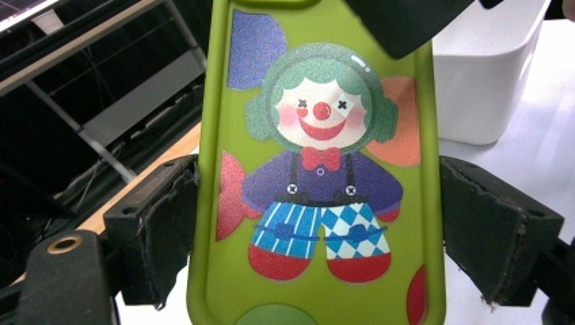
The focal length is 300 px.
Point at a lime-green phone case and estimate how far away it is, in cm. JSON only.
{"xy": [318, 251], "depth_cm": 7.9}
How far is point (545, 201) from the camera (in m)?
0.210
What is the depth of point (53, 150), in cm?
178.1
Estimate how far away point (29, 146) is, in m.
1.689
